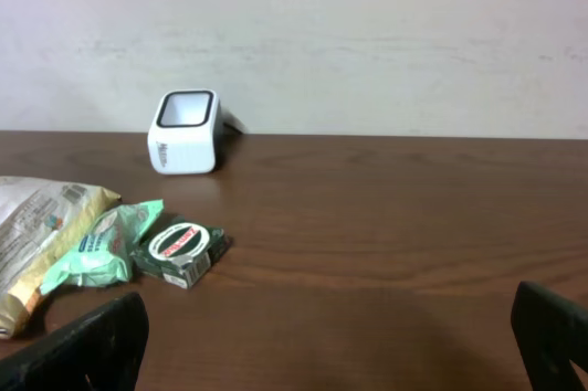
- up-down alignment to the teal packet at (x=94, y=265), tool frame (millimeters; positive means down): 114
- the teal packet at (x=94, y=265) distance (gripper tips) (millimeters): 287
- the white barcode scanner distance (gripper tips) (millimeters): 429
